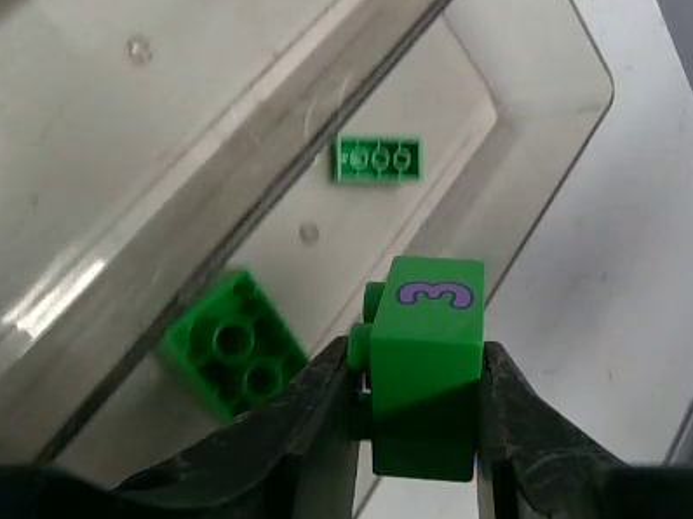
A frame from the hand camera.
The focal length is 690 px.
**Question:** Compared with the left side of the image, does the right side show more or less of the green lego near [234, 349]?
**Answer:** Less

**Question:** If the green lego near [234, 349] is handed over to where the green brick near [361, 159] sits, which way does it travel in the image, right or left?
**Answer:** Right

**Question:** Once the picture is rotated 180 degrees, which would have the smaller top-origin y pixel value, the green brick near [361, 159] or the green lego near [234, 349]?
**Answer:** The green lego

